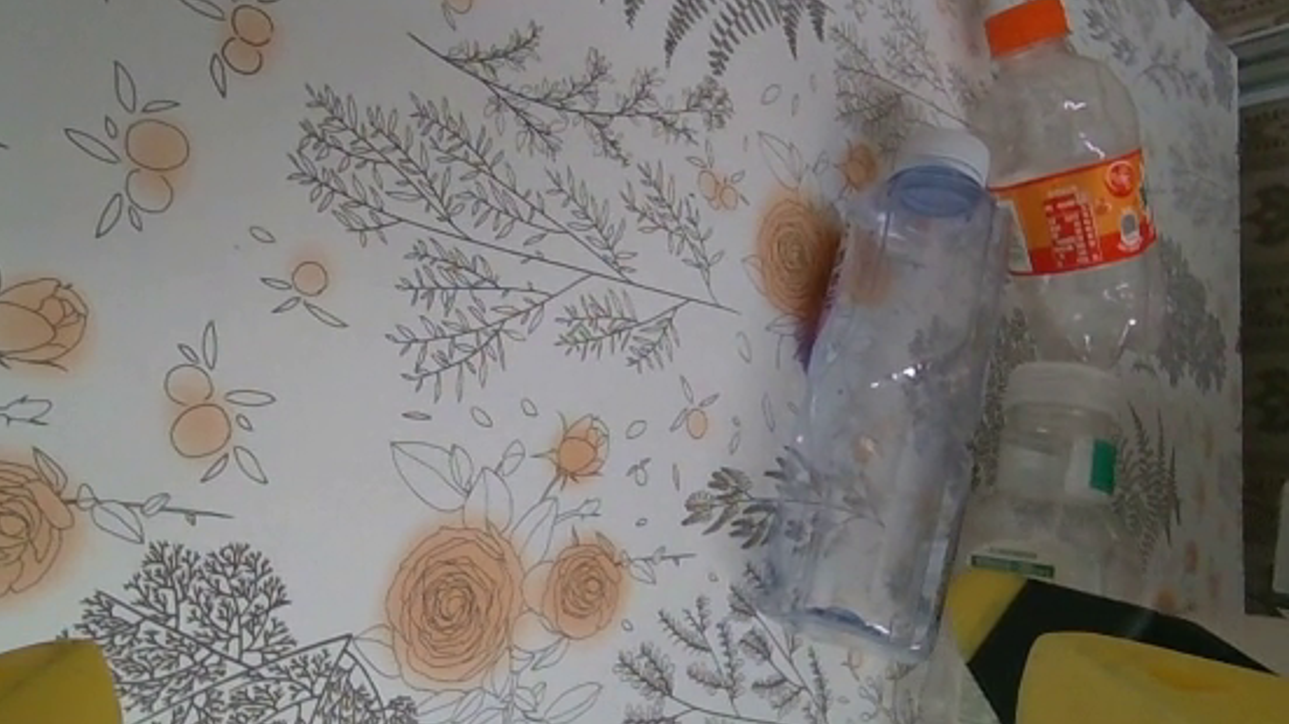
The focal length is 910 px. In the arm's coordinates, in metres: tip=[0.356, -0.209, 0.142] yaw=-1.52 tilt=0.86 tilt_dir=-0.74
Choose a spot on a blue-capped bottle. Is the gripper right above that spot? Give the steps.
Blue-capped bottle: pixel (893, 440)
Going straight down, the gripper lands at: (188, 566)
Gap right in the image ~ 0.208 m
Gap up in the image ~ 0.024 m
Image right, in the arm's axes = (cos(yaw), sin(yaw)) = (cos(-1.52), sin(-1.52)) = (0.051, -0.999)
Image up, in the arm's axes = (-sin(yaw), cos(yaw)) = (0.999, 0.051)
Move = gap right * image right + gap up * image up = 0.208 * (0.051, -0.999) + 0.024 * (0.999, 0.051) = (0.035, -0.207) m
New position = tip + move = (0.356, -0.209) + (0.035, -0.207) = (0.391, -0.416) m
Length of the move = sqrt(0.035**2 + (-0.207)**2) = 0.210 m
Lined up (within 0.02 m)? 0.210 >= 0.02, so no
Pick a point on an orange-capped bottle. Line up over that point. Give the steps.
Orange-capped bottle: pixel (1068, 183)
Going straight down, the gripper lands at: (188, 566)
Gap right in the image ~ 0.331 m
Gap up in the image ~ 0.128 m
Image right, in the arm's axes = (cos(yaw), sin(yaw)) = (cos(-1.52), sin(-1.52)) = (0.051, -0.999)
Image up, in the arm's axes = (-sin(yaw), cos(yaw)) = (0.999, 0.051)
Move = gap right * image right + gap up * image up = 0.331 * (0.051, -0.999) + 0.128 * (0.999, 0.051) = (0.145, -0.324) m
New position = tip + move = (0.356, -0.209) + (0.145, -0.324) = (0.501, -0.533) m
Length of the move = sqrt(0.145**2 + (-0.324)**2) = 0.355 m
Lined up before moving (within 0.02 m)? 0.355 >= 0.02, so no
